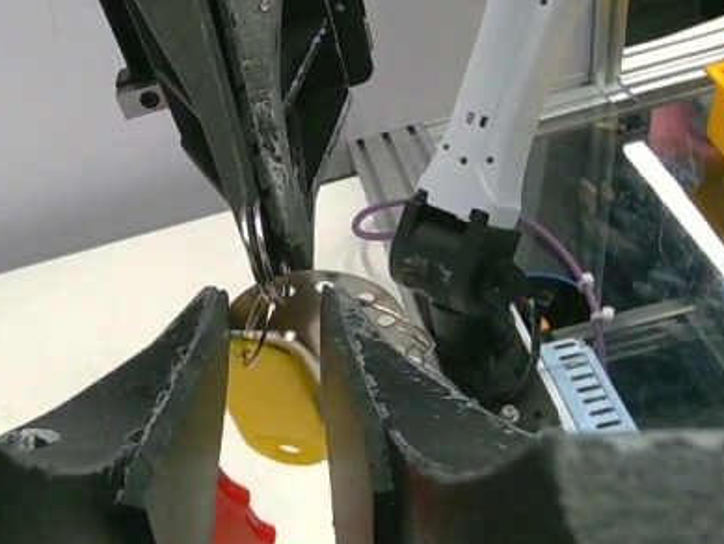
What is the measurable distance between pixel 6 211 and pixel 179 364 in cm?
78.1

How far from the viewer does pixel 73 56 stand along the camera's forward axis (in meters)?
0.666

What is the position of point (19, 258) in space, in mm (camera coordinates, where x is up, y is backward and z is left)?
(15, -830, 408)

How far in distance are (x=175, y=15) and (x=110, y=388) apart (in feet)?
0.320

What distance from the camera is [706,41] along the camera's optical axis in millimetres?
854

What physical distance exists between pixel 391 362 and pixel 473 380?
48.6 centimetres

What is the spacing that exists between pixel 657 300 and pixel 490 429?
0.590 m

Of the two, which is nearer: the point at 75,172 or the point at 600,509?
the point at 600,509

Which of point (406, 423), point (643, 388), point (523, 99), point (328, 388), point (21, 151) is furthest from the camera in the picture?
point (21, 151)

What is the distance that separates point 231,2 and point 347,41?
57 millimetres

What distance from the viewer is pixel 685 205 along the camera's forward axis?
0.692 m

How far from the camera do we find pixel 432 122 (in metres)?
0.836

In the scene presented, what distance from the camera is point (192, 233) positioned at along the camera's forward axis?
2.537 ft

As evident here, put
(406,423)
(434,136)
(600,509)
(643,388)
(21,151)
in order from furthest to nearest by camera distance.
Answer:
(434,136)
(21,151)
(643,388)
(406,423)
(600,509)

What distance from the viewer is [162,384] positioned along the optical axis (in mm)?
92

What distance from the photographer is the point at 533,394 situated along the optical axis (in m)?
0.578

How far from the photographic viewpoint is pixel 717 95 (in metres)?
0.698

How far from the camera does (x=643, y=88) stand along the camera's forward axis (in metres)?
0.814

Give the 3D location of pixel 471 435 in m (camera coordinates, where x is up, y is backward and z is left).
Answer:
(-0.017, -0.080, -0.011)

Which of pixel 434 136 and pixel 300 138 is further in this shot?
pixel 434 136

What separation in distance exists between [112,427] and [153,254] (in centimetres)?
71.4

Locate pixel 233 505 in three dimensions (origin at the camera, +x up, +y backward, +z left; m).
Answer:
(-0.061, -0.195, 0.034)

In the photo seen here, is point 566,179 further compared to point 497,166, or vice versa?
point 566,179
